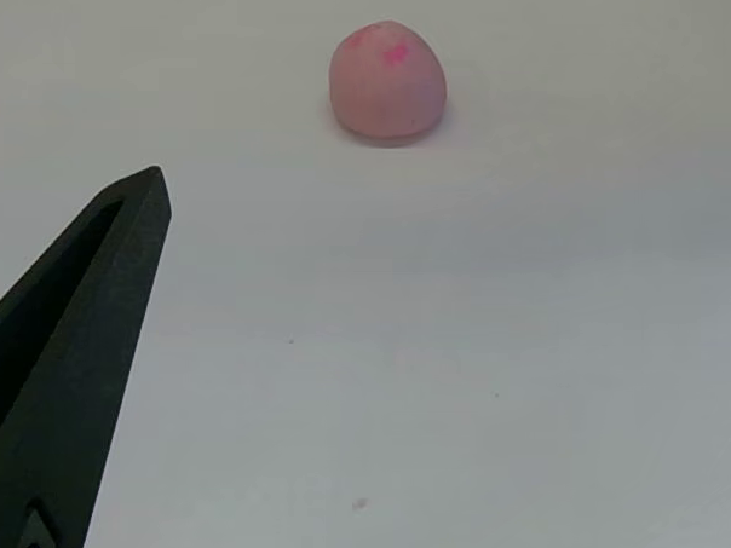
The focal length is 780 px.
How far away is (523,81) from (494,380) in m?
0.202

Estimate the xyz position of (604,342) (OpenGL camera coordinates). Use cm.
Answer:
(9.6, -2.7, -31.1)

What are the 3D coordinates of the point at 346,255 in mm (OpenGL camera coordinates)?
(-8, 8, -346)

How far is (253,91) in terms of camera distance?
43.0 cm

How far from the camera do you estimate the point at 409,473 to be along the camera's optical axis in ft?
0.908

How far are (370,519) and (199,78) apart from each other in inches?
10.89

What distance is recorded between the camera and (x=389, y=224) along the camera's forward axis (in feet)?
1.175

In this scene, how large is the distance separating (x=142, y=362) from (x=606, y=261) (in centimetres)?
19.9

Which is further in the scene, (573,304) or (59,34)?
(59,34)

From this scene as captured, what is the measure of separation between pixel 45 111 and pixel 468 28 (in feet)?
0.818

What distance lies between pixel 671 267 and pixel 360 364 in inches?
5.63

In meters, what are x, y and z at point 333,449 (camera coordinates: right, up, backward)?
(-0.011, -0.062, -0.284)

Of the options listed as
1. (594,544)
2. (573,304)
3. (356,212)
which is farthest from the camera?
(356,212)

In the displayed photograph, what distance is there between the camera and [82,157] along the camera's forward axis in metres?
0.395

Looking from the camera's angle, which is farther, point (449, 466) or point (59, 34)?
point (59, 34)

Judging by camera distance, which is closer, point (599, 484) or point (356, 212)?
point (599, 484)

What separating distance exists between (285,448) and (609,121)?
0.244 metres

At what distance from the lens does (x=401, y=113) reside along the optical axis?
1.259 feet

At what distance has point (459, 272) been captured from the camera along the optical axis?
0.338 m

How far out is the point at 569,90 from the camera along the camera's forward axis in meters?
0.425

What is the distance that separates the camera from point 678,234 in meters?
0.350

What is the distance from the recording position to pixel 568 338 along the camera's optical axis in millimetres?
313

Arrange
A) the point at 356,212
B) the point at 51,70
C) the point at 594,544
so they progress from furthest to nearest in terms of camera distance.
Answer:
the point at 51,70 → the point at 356,212 → the point at 594,544
